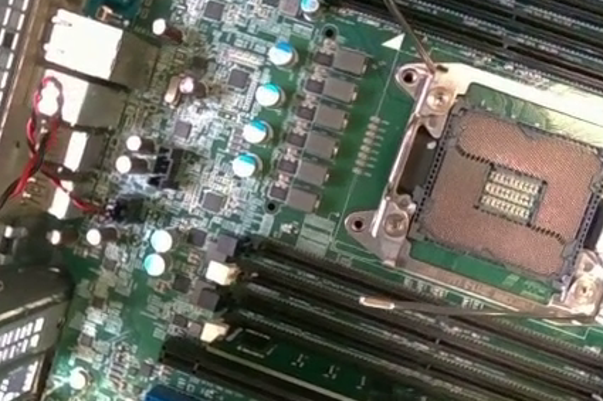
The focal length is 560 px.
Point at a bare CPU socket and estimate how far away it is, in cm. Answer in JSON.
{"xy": [507, 187], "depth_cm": 19.9}
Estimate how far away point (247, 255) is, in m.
0.19
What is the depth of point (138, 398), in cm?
21.5
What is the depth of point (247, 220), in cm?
20.8
